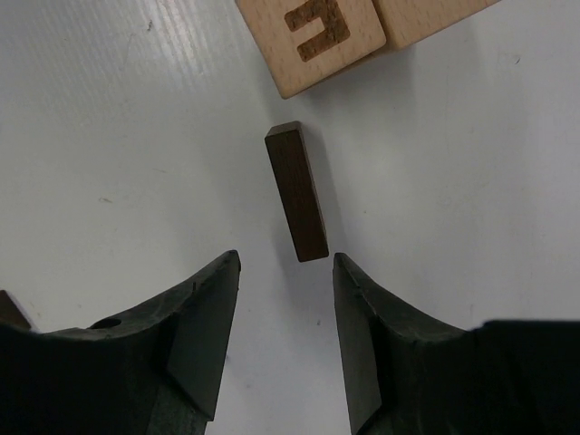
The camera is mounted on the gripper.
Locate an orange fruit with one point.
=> orange fruit not found
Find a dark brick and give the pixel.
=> <298, 192>
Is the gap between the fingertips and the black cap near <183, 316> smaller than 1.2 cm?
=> not found
